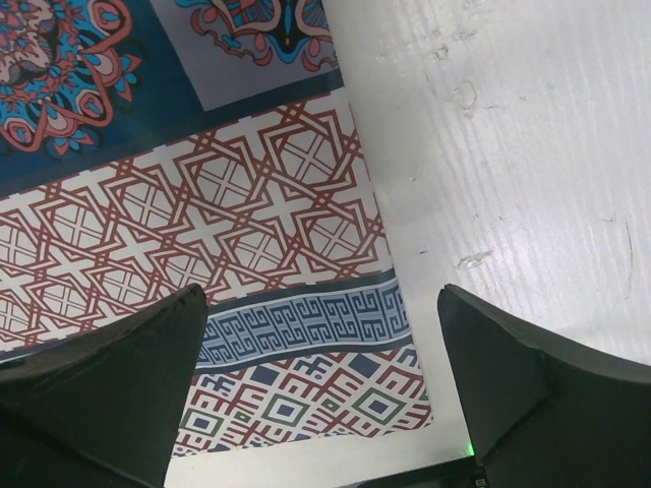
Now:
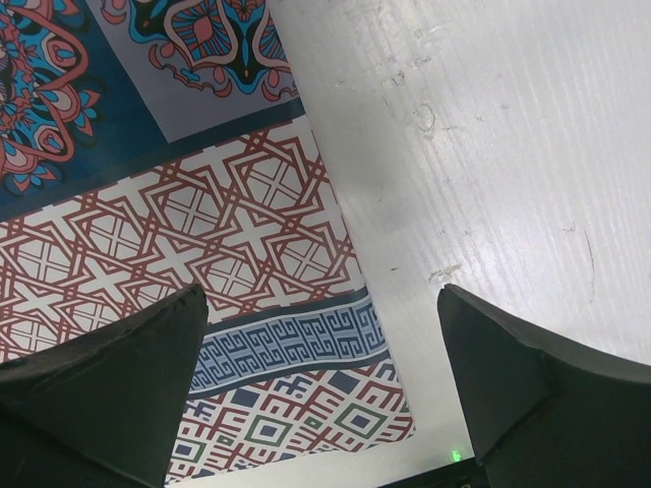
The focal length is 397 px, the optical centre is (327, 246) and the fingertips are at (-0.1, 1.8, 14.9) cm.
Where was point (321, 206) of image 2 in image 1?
[354, 182]
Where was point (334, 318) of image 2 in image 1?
[359, 299]
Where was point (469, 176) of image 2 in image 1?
[507, 158]
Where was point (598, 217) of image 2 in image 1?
[642, 208]
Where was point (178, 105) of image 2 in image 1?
[217, 72]
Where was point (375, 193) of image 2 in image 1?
[409, 172]
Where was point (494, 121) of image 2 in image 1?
[539, 101]
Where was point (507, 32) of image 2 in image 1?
[559, 4]
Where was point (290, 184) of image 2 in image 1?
[324, 158]
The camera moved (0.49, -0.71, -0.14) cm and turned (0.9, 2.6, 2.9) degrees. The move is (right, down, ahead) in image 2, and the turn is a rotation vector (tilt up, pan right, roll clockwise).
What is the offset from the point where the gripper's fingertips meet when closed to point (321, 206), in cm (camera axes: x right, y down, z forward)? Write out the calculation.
Same point in image 1: (354, 182)
Lens distortion: small
Without the rotation = (354, 182) rotated by (-0.9, -2.6, -2.9) degrees = (333, 188)
Parallax in y = 188 - 206 = -18 px
Pixels from centre = 188 - 246 = -58 px
Depth = (focal length * move down - pixels from centre * move ahead) / parallax = (397 * (-0.71) - (-58) * (-0.14)) / (-18) = (-281.87 - 8.12) / (-18) = -289.99 / (-18) = 16.1 cm
Right of the camera = (x - centre x) * depth / focal length = (321 - 327) * 16.1 / 397 = -0.2 cm
Down from the camera = (y - centre y) * depth / focal length = (206 - 246) * 16.1 / 397 = -1.6 cm
From the fingertips = (right, down, depth) - fingertips = (-0.2, -1.6, 16.1) - (-0.1, 1.8, 14.9) = (-0.1, -3.4, 1.2) cm
Would closing now pinch that exact spot? no
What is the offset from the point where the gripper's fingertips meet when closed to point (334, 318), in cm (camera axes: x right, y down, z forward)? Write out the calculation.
Same point in image 1: (359, 299)
Lens distortion: small
Without the rotation = (359, 299) rotated by (-0.9, -2.6, -2.9) degrees = (344, 304)
Parallax in y = 304 - 318 = -14 px
Pixels from centre = 304 - 246 = 58 px
Depth = (focal length * move down - pixels from centre * move ahead) / parallax = (397 * (-0.71) - 58 * (-0.14)) / (-14) = (-281.87 - (-8.12)) / (-14) = -273.75 / (-14) = 19.6 cm
Right of the camera = (x - centre x) * depth / focal length = (334 - 327) * 19.6 / 397 = 0.3 cm
Down from the camera = (y - centre y) * depth / focal length = (318 - 246) * 19.6 / 397 = 3.6 cm
From the fingertips = (right, down, depth) - fingertips = (0.3, 3.6, 19.6) - (-0.1, 1.8, 14.9) = (0.4, 1.8, 4.7) cm
Would closing now pinch that exact spot? no
